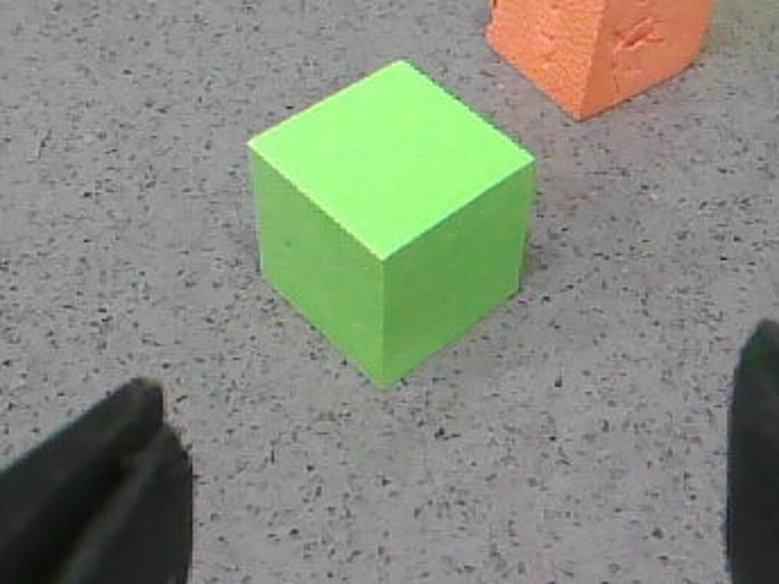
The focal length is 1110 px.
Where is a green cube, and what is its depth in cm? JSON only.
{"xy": [395, 200], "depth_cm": 30.8}
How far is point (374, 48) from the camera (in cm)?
44.8
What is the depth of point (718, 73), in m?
0.451
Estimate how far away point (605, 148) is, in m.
0.417
